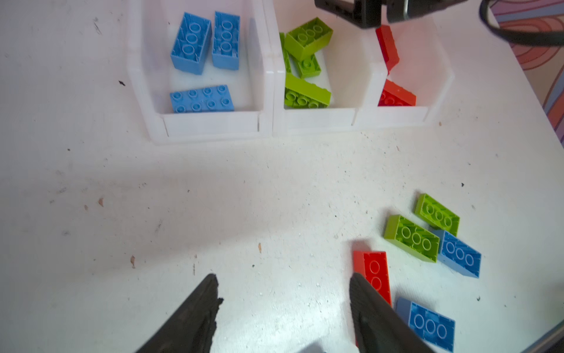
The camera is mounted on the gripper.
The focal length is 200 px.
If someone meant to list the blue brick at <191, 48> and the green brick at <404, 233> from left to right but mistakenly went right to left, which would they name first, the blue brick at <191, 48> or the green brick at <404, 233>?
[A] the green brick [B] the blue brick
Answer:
[A]
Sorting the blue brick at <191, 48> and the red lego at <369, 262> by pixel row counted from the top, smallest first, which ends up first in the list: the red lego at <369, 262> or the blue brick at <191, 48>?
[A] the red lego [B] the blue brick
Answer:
[B]
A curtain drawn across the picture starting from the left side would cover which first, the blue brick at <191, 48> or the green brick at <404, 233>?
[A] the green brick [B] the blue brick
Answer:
[B]
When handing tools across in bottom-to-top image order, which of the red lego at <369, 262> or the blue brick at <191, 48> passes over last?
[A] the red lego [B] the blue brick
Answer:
[B]
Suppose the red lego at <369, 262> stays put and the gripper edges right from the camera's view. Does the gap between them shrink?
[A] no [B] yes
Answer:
[B]
